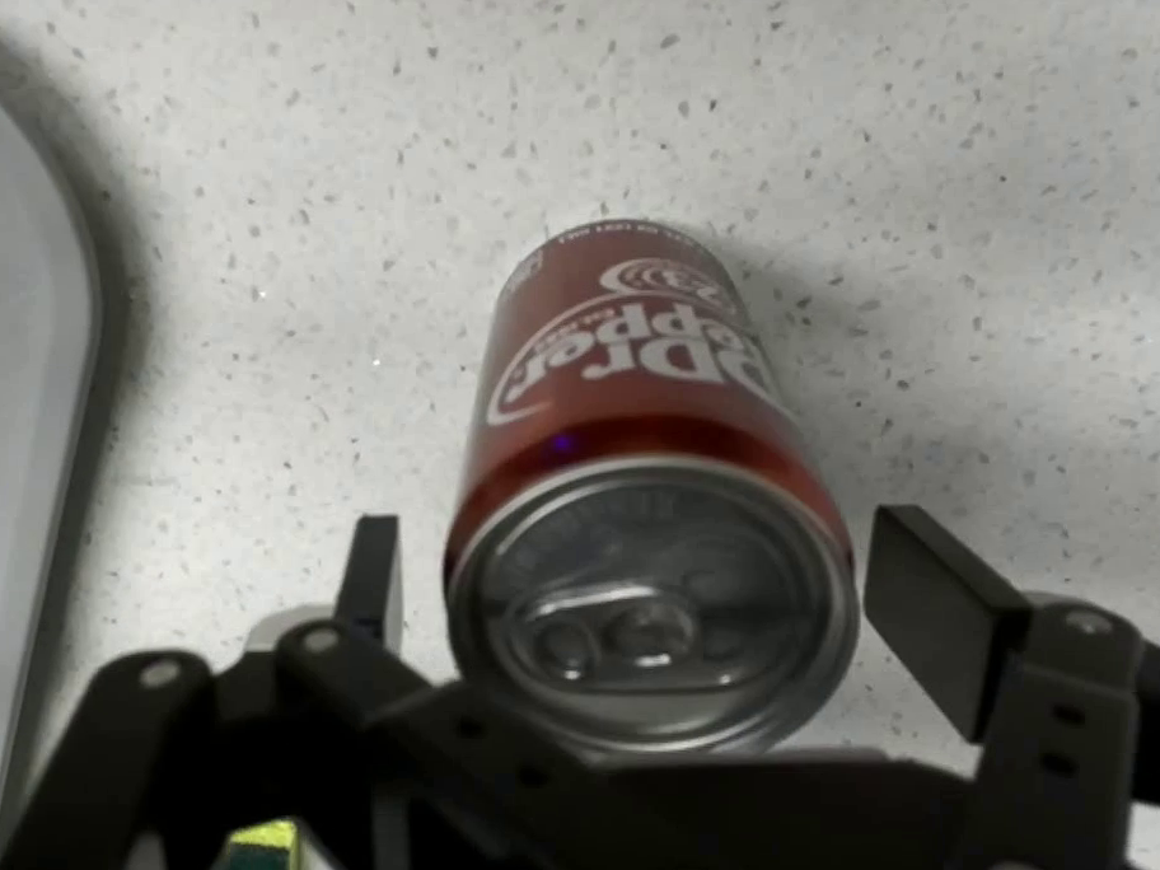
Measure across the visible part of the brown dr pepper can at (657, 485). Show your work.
Real size: about 4.8 cm
Edges: (460, 494), (817, 478)
Apparent size = sqrt((817 - 460)^2 + (494 - 478)^2) = 357 px
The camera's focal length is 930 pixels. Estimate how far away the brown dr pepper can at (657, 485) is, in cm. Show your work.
Distance = focal length * real size / apparent size = 930 * 4.8 / 357 = 12.5 cm
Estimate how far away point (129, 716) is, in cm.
10.0
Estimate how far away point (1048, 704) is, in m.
0.092
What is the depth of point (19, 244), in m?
0.215
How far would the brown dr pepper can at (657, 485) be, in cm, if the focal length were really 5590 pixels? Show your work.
Distance = focal length * real size / apparent size = 5590 * 4.8 / 357 = 75.2 cm
